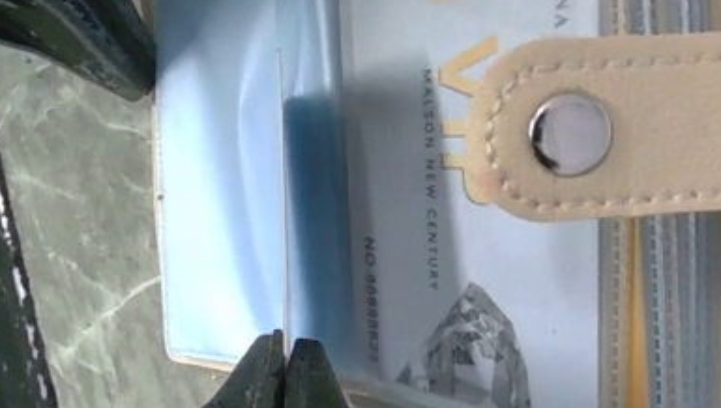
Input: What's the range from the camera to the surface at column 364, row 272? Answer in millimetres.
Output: 159 mm.
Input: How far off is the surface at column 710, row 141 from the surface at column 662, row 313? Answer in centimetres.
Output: 3.0 cm.
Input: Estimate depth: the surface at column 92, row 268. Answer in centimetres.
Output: 26.6 cm.
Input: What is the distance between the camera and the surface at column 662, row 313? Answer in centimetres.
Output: 11.8 cm.
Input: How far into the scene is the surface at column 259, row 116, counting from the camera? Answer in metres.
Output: 0.182 m.
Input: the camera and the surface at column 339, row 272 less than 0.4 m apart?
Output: Yes.
